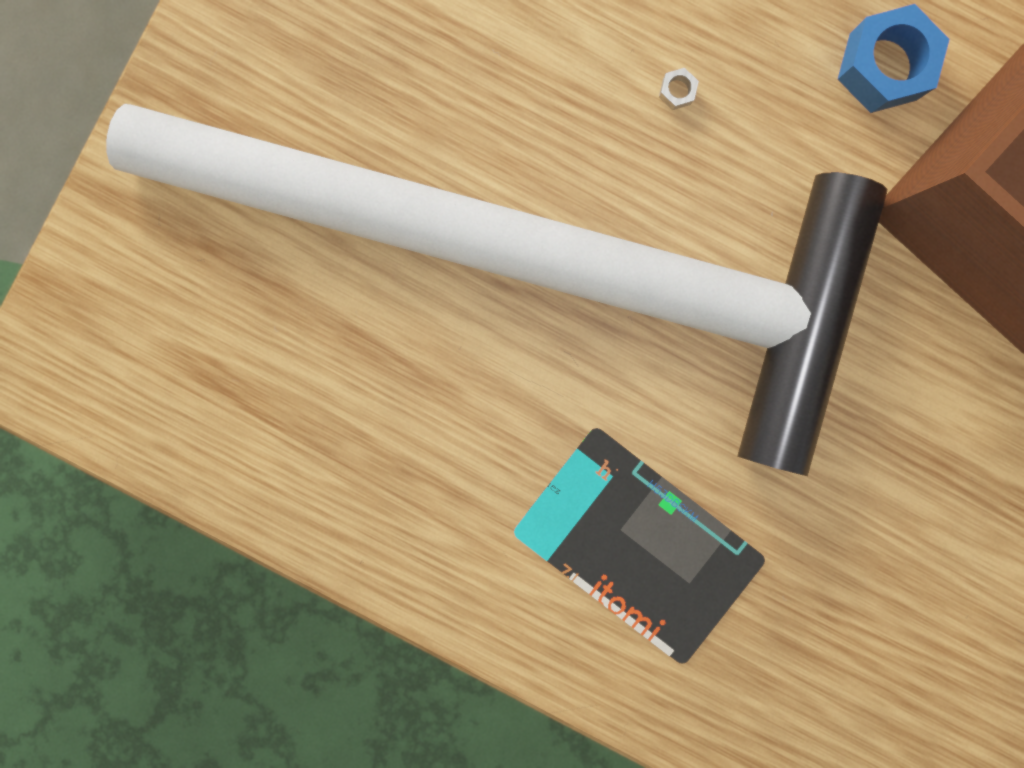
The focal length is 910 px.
Is the hammer at [563, 256] less than 500 mm out from the lens? Write 1 for yes and 0 for no.
1

Is the camera more than 770 mm away from pixel [969, 79]? Write 1 for yes and 0 for no.
0

Can you tell how far the card at [639, 545] is from the camera? (in mm) Use a full sentence.
The camera's distance to the card at [639, 545] comes out to 357 mm.

How far does the nut at [683, 78] sit from pixel [145, 752]? (in mm) Use a full sentence.
As the crow flies, pixel [145, 752] to the nut at [683, 78] is 1058 mm.

How far would I have to move to get from the hammer at [563, 256] to the card at [639, 545] in a straight line? (in mm) Reply in plain English.
Straight-line distance, the hammer at [563, 256] to the card at [639, 545]: 117 mm.

Estimate depth: pixel [602, 574]. (in mm) Use a full sentence.
The distance between the lens and pixel [602, 574] is 357 mm.

What is the distance between the camera and the nut at [683, 78]? (in mm) Use a full sentence.
The nut at [683, 78] lies at roughly 350 mm from the camera.

